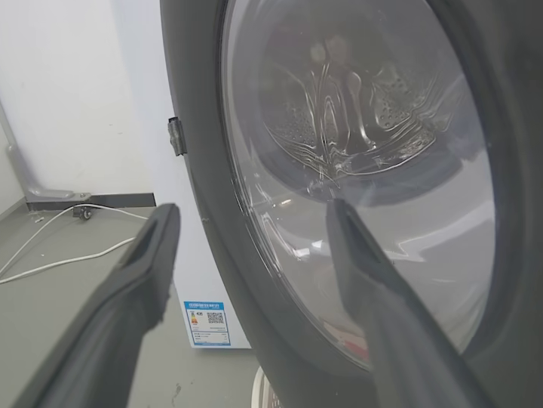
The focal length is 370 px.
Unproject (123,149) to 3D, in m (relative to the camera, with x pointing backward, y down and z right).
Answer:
(-1.135, -0.170, -0.463)

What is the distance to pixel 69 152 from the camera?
1151 mm

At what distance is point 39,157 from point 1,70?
278 millimetres

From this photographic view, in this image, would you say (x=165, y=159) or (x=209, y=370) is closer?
(x=165, y=159)

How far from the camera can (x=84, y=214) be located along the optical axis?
119.7 cm

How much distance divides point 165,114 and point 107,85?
2.291ft

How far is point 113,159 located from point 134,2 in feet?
2.747

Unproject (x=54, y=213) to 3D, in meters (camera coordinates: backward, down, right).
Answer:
(-1.238, 0.033, -0.738)

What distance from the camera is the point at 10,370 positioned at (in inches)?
28.30

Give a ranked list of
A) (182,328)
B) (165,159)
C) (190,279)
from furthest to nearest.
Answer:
1. (182,328)
2. (190,279)
3. (165,159)

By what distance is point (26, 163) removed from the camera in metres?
1.176

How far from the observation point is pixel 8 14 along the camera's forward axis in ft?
3.104

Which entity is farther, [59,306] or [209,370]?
[59,306]

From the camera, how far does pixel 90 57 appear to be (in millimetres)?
991

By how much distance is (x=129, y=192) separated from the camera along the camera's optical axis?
1218mm

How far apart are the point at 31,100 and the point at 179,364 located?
2.957 feet

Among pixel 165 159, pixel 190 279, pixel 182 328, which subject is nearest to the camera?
pixel 165 159

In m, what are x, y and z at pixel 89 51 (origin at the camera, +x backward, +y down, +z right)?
(-0.982, -0.420, -0.502)

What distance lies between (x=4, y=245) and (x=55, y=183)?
0.240 meters

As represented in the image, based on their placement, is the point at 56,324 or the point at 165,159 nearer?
the point at 165,159

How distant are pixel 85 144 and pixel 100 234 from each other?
28.5cm

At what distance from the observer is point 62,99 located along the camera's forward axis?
106.2cm

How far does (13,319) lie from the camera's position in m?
0.838
